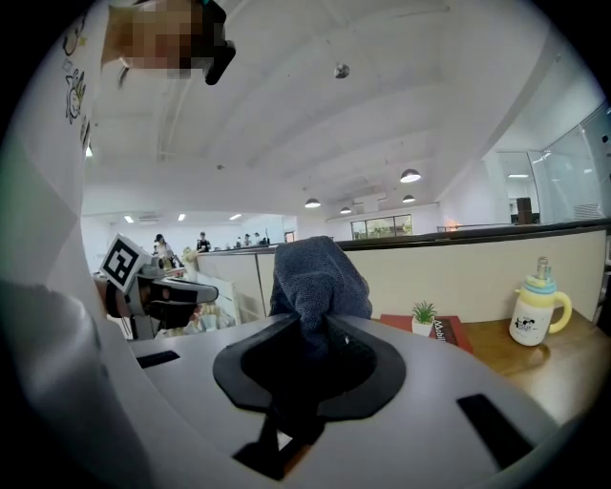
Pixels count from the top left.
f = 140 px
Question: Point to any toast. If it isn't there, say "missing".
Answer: missing

